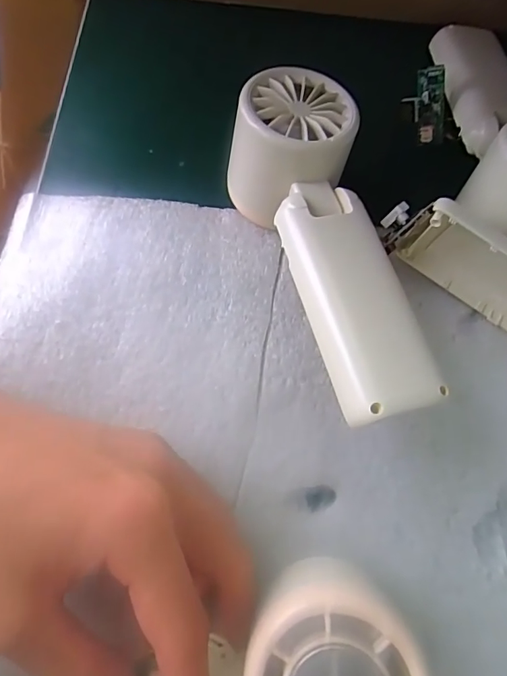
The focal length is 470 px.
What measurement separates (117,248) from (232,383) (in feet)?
0.298

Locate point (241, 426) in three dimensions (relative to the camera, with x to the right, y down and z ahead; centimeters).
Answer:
(-0.5, 4.0, 21.0)

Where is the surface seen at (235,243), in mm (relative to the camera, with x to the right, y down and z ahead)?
(-9, -48, 236)

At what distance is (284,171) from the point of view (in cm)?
20.7

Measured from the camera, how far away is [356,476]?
20.7 centimetres

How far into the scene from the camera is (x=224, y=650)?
165mm

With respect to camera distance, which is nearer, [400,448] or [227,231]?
[400,448]

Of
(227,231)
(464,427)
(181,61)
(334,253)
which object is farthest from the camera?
(181,61)

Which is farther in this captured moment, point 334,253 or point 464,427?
point 464,427

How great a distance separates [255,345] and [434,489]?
0.103m

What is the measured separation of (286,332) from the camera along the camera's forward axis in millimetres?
223

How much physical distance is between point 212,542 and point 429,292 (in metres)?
0.154

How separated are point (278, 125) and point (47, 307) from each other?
13.7cm

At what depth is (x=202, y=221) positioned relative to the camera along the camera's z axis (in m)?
0.240

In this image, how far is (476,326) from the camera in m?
0.228

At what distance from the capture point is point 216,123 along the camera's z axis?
0.408 meters

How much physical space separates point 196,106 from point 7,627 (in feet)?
1.245

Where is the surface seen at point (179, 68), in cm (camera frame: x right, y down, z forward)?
(-5.6, -20.4, 35.3)

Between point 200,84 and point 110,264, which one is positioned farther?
point 200,84

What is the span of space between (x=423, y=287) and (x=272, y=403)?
0.096m

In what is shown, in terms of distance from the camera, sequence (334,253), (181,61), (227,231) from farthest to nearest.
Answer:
1. (181,61)
2. (227,231)
3. (334,253)

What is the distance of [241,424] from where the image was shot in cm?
21.1

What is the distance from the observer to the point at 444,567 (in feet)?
0.646
